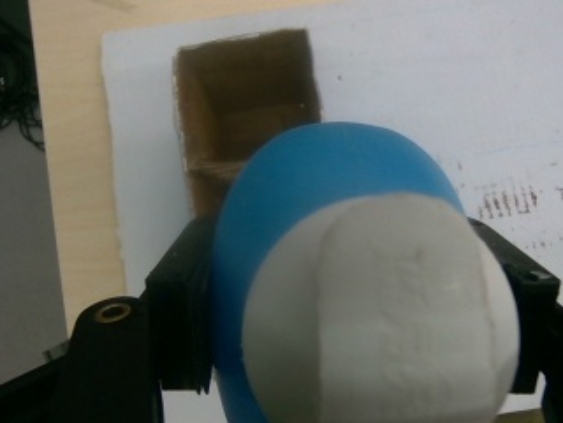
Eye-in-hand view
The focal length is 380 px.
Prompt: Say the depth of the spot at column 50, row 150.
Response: 481 mm, roughly.

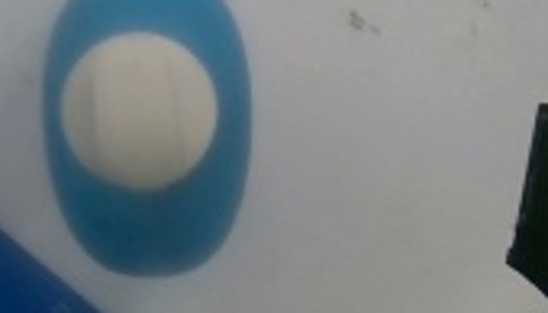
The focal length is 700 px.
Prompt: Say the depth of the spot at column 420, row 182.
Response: 352 mm, roughly.

